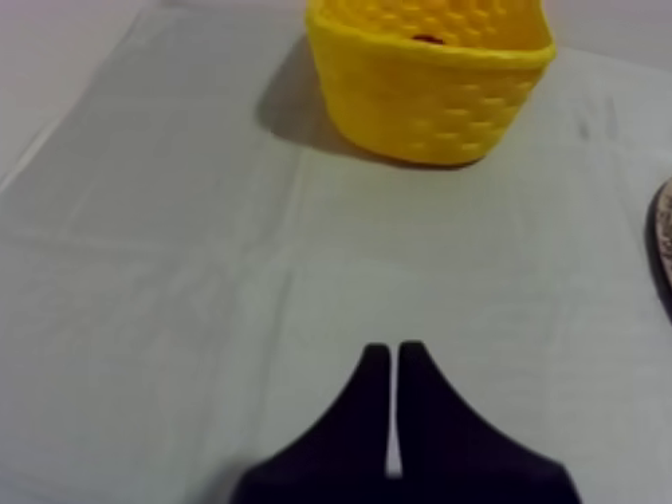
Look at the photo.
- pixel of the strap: not in frame
- yellow basket pixel: (427, 93)
- the spot at (22, 414) vs the spot at (19, 181) farther: spot at (19, 181)
- additional distance the spot at (264, 82) beyond the spot at (340, 325) (cm): 18.5
